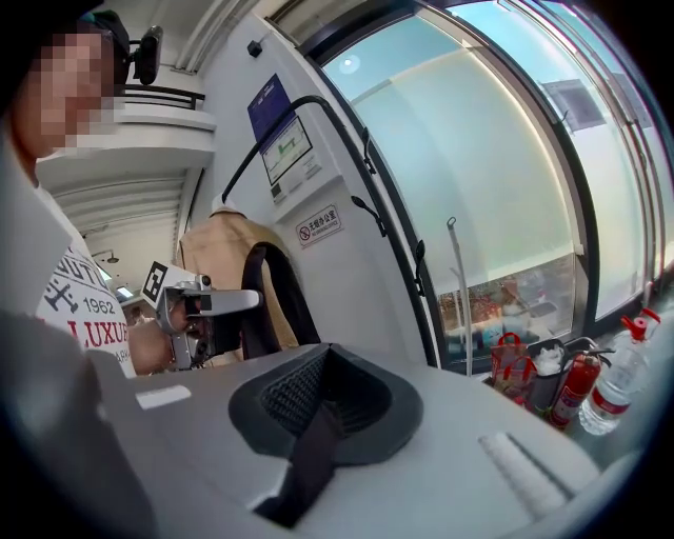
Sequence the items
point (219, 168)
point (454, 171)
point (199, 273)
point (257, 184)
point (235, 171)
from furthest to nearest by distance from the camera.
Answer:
1. point (219, 168)
2. point (235, 171)
3. point (257, 184)
4. point (454, 171)
5. point (199, 273)

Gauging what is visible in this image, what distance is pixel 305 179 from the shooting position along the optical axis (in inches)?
23.93

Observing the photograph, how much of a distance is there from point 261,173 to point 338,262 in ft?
2.101

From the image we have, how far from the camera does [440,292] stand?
0.775 meters

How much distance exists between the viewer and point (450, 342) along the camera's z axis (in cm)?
95.4

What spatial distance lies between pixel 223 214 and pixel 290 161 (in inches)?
15.40

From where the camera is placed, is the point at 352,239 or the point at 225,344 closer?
the point at 225,344

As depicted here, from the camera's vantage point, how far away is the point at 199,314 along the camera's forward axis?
0.165 meters

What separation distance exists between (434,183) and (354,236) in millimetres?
516

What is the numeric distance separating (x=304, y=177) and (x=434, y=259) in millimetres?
742

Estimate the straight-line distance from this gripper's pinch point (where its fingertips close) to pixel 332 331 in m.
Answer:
0.729

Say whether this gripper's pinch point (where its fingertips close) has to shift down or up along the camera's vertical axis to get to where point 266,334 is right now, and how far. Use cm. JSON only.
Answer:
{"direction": "down", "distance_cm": 3.6}

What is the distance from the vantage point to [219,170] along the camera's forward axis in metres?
1.001

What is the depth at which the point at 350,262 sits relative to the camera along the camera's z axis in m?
0.643

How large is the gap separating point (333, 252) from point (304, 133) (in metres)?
0.536

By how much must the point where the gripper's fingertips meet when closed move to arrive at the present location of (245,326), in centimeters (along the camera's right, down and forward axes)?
(-11.5, 2.7, 8.4)

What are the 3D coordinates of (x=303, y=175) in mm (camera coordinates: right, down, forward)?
(-137, -387, 607)

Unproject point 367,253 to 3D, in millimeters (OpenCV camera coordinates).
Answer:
(116, -54, 596)

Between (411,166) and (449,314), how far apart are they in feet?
3.094

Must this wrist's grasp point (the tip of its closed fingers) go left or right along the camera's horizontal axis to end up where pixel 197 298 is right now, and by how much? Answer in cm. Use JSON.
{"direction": "left", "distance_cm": 17.7}

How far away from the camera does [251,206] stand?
2.769 ft

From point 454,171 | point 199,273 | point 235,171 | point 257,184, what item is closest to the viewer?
point 199,273

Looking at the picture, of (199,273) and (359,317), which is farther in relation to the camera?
(359,317)

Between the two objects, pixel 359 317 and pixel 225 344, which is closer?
pixel 225 344

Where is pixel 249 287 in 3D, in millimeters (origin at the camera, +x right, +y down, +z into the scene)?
(-117, 28, 196)

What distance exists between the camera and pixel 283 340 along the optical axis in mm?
693

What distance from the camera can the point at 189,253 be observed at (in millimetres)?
474
